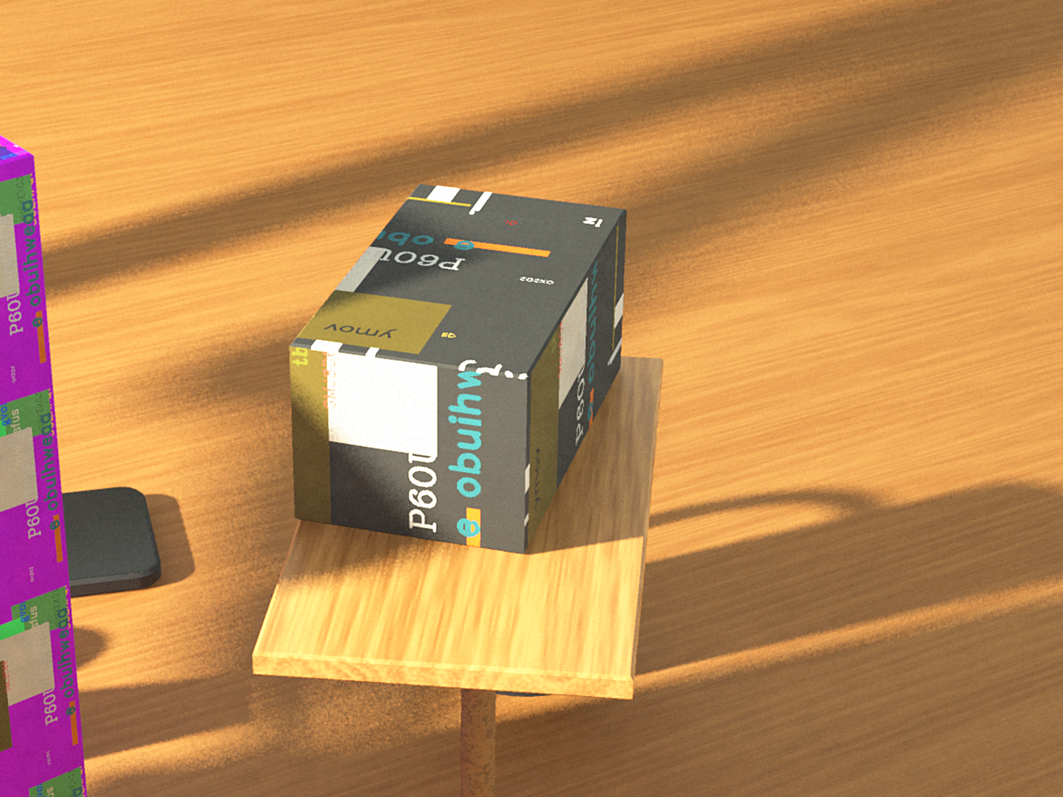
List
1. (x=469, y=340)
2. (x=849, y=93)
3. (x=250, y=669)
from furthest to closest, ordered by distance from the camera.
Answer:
(x=849, y=93) > (x=250, y=669) > (x=469, y=340)

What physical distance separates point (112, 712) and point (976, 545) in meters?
0.373

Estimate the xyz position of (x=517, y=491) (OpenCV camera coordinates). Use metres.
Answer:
(-0.004, 0.027, 0.716)

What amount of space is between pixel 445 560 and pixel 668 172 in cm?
71.0

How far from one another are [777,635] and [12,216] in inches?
15.68

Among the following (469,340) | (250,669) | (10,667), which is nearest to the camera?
(469,340)

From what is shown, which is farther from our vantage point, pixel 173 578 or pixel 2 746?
pixel 173 578

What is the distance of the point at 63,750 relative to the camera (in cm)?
79.2

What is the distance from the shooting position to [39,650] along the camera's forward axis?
0.770 m

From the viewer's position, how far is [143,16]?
1.624 meters

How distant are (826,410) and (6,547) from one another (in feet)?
1.649

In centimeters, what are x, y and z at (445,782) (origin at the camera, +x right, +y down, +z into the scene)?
(-3.1, 14.0, 88.8)

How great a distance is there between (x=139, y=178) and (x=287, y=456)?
0.337 metres

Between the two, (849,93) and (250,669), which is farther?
(849,93)

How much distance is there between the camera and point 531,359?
2.320ft

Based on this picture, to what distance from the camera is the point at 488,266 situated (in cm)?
76.3

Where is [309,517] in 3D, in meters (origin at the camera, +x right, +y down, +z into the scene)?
(-0.067, 0.036, 0.740)

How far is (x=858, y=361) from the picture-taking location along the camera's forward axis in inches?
46.99

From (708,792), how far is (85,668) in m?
0.249

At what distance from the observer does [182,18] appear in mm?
1622

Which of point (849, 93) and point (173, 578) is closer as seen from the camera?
point (173, 578)

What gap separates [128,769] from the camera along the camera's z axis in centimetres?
89.2

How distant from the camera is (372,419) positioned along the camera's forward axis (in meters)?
0.718
